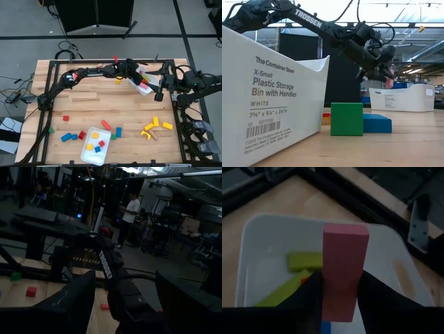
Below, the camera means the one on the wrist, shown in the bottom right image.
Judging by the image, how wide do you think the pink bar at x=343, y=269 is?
Roughly 2.4 centimetres.

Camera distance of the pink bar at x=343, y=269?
Roughly 8.9 centimetres.

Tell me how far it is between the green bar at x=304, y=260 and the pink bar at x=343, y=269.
Roughly 12.8 centimetres.

